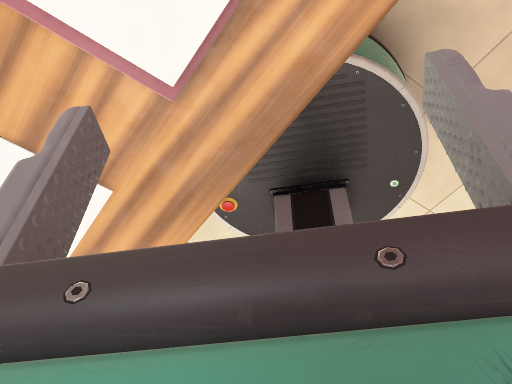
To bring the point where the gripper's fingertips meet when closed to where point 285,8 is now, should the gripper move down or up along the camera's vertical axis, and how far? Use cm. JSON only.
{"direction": "up", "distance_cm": 13.9}

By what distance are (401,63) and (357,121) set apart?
1.033ft

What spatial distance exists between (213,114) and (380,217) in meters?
0.836

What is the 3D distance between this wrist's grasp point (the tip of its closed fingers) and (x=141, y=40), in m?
0.317

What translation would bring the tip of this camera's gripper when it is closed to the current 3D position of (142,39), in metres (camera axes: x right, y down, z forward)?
(-0.105, -0.112, 0.277)

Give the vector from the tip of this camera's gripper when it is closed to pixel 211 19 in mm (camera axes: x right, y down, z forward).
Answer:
(-40, -126, 265)

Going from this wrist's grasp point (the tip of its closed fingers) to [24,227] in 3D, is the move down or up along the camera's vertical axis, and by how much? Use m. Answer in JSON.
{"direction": "down", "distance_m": 0.038}

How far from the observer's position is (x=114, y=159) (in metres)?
0.545

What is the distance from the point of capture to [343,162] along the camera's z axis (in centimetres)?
112.7

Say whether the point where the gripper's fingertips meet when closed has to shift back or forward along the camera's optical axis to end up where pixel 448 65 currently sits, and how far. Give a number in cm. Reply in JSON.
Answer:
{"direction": "back", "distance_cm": 2.3}

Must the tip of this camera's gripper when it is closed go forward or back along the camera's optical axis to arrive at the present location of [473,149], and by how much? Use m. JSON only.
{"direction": "back", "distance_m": 0.047}

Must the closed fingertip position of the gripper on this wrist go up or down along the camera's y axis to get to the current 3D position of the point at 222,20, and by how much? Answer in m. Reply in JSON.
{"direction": "up", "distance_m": 0.127}

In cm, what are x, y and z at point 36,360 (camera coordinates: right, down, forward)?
(-3.3, 2.5, 7.1)

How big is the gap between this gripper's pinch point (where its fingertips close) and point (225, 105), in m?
0.345

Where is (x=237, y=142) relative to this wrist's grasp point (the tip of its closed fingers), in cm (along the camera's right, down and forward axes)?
(-2.1, -2.6, 36.8)

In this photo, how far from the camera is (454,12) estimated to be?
1169 millimetres

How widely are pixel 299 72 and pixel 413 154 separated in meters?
0.716

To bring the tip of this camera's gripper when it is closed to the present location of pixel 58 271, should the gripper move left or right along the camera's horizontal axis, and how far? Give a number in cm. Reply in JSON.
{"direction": "left", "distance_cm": 3.4}

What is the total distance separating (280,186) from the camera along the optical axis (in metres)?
1.176

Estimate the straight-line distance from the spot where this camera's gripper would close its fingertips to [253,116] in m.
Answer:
0.350
